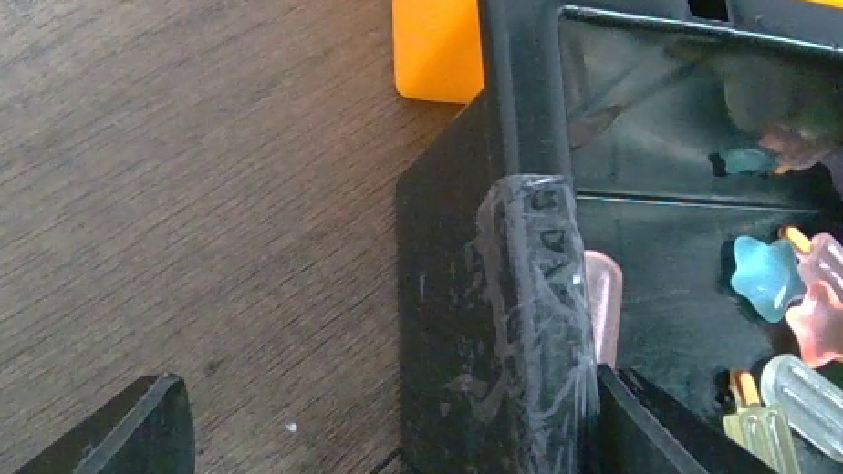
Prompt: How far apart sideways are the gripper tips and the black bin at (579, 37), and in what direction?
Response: Right: 2.9 cm.

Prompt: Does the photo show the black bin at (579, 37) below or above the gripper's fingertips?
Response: Above.

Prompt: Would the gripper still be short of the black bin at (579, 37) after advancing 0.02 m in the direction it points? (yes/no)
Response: Yes.

